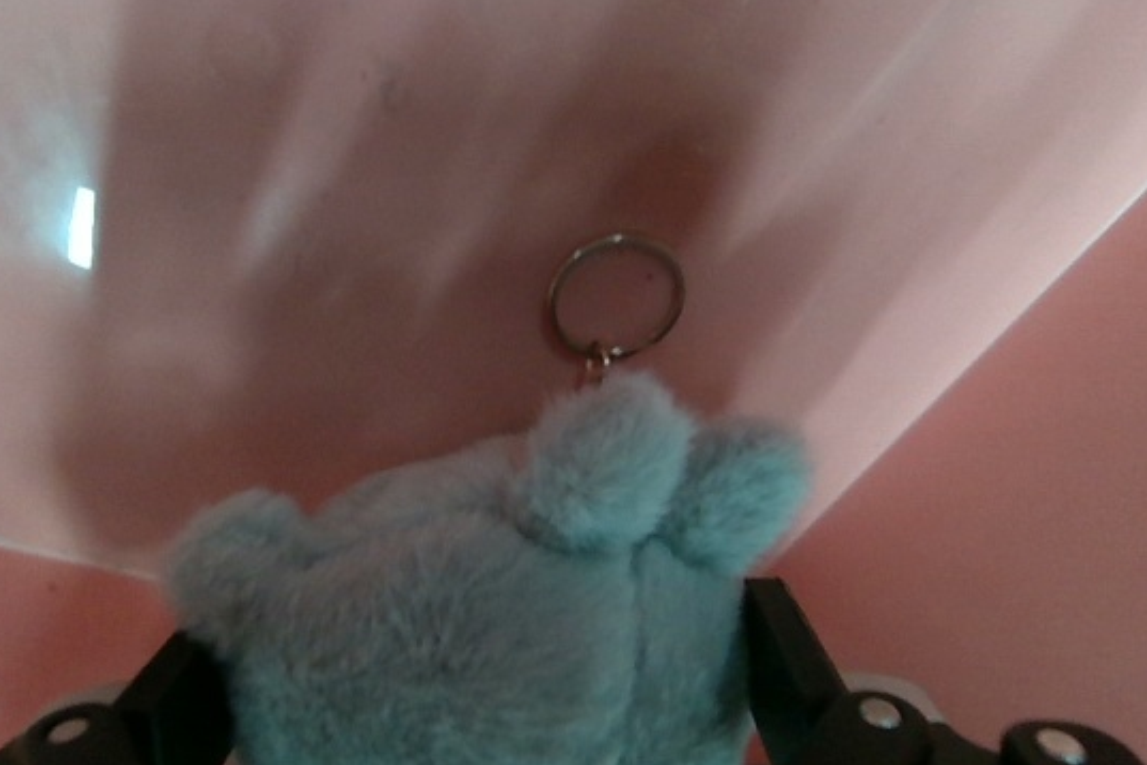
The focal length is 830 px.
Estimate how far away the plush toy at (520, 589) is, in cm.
13.3
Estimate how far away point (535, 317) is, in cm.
14.5
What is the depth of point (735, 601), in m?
0.139
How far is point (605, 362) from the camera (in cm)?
15.4
